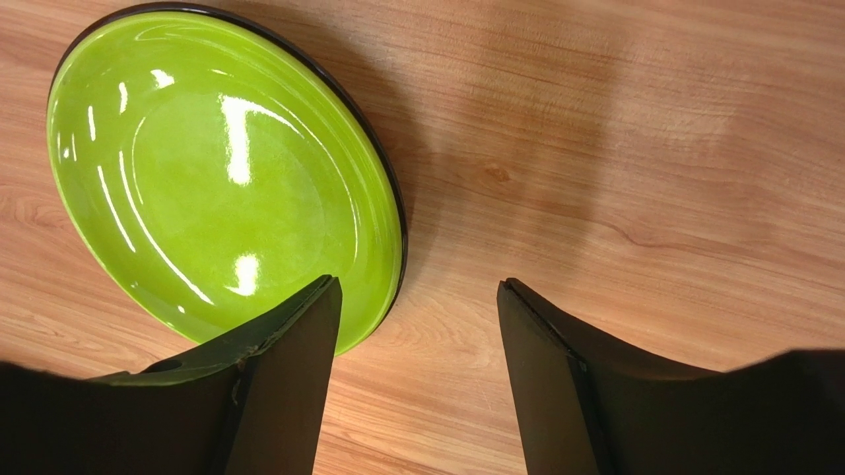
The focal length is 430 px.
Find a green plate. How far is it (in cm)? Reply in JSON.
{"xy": [199, 189], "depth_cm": 18.3}
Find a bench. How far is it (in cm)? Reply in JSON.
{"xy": [644, 149], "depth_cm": 14.5}
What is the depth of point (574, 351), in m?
0.080
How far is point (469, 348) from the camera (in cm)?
20.6
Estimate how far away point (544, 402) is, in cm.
9.1
